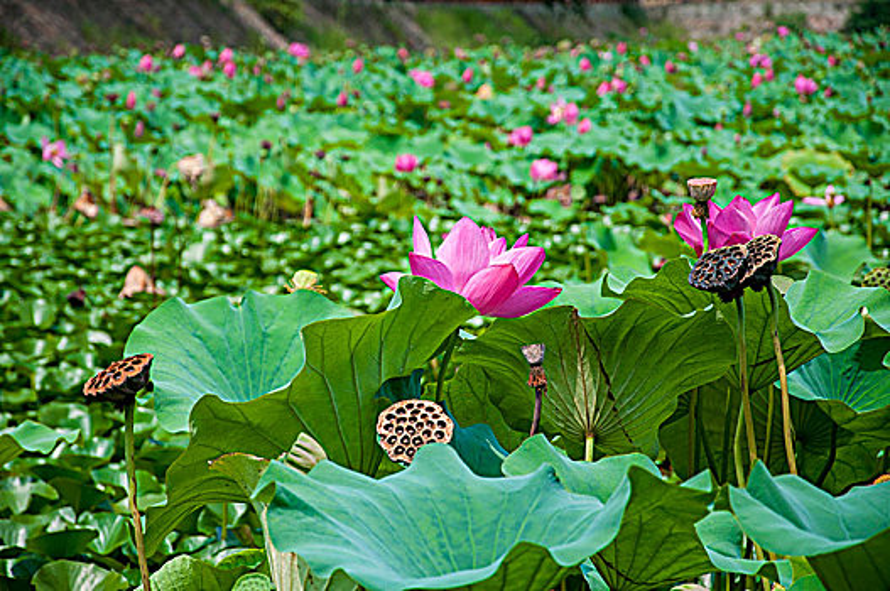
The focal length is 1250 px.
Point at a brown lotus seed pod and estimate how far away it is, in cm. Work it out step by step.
Location: (412, 428)
Edges: (377, 439), (450, 417)
Size in pixels = sqrt((450 - 377)^2 + (439 - 417)^2) = 76 px
Actual size ≈ 9.2 cm
Distance from the camera = focal length * actual size / size in pixels = 1250 * 9.2 / 76 = 151.3 cm
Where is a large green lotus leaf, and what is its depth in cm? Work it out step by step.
Location: (314, 399)
Edges: (149, 514), (460, 298)
Size in pixels = sqrt((460 - 149)^2 + (514 - 298)^2) = 379 px
Actual size ≈ 50.9 cm
Distance from the camera = focal length * actual size / size in pixels = 1250 * 50.9 / 379 = 167.9 cm
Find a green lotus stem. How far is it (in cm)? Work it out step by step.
Location: (782, 382)
Edges: (770, 282), (792, 473)
Size in pixels = sqrt((792 - 770)^2 + (473 - 282)^2) = 192 px
Actual size ≈ 24.7 cm
Distance from the camera = focal length * actual size / size in pixels = 1250 * 24.7 / 192 = 160.8 cm
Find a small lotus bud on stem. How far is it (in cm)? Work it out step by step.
Location: (536, 379)
Edges: (534, 433), (536, 343)
Size in pixels = sqrt((536 - 534)^2 + (433 - 343)^2) = 90 px
Actual size ≈ 11.0 cm
Distance from the camera = focal length * actual size / size in pixels = 1250 * 11.0 / 90 = 152.8 cm
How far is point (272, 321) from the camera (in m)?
1.91
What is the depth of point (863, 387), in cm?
195.2
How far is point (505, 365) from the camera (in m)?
1.81
